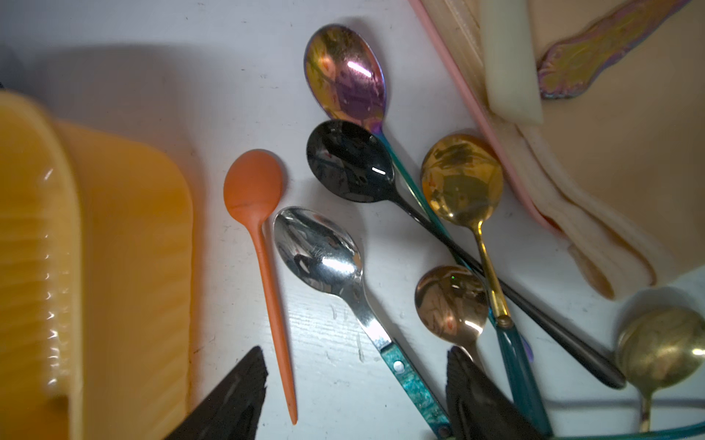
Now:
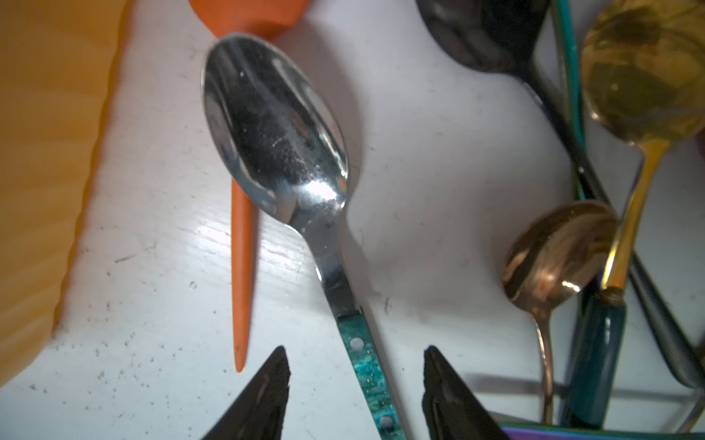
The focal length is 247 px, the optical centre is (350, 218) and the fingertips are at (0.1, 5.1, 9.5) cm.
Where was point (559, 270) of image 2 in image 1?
[451, 312]
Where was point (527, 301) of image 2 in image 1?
[445, 337]
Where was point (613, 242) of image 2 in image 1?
[486, 285]
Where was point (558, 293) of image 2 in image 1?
[463, 327]
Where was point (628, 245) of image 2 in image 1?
[496, 285]
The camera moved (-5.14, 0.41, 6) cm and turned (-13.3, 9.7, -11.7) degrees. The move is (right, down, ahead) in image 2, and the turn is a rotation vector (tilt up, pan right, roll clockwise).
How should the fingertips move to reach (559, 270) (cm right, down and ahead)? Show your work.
In image 1: (451, 312)
Lens distortion: small
Without the rotation = (451, 312) rotated by (13.3, -9.7, 11.7) degrees = (387, 260)
Shift in x = 387 - 559 = -172 px
Pixels from centre = 387 - 350 = 37 px
Depth = (focal length * move right - pixels from centre * move ahead) / shift = (247 * (-5.14) - 37 * 6) / (-172) = (-1269.58 - 222) / (-172) = -1491.58 / (-172) = 8.7 cm
Right of the camera = (x - centre x) * depth / focal length = (559 - 350) * 8.7 / 247 = 7.4 cm
Down from the camera = (y - centre y) * depth / focal length = (270 - 218) * 8.7 / 247 = 1.8 cm
Offset = (right, down, depth) - fingertips = (7.4, 1.8, 8.7) - (0.1, 5.1, 9.5) = (7.3, -3.3, -0.8) cm
Is that point where the fingertips would close? no
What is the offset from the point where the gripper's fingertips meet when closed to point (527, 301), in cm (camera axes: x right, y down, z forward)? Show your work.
In image 1: (445, 337)
Lens distortion: small
Without the rotation = (445, 337) rotated by (13.3, -9.7, 11.7) degrees = (377, 280)
Shift in x = 377 - 527 = -150 px
Pixels from centre = 377 - 350 = 27 px
Depth = (focal length * move right - pixels from centre * move ahead) / shift = (247 * (-5.14) - 27 * 6) / (-150) = (-1269.58 - 162) / (-150) = -1431.58 / (-150) = 9.5 cm
Right of the camera: about 6.8 cm
Down from the camera: about 3.0 cm
Offset = (right, down, depth) - fingertips = (6.8, 3.0, 9.5) - (0.1, 5.1, 9.5) = (6.7, -2.1, 0.0) cm
Is that point where the fingertips would close? no
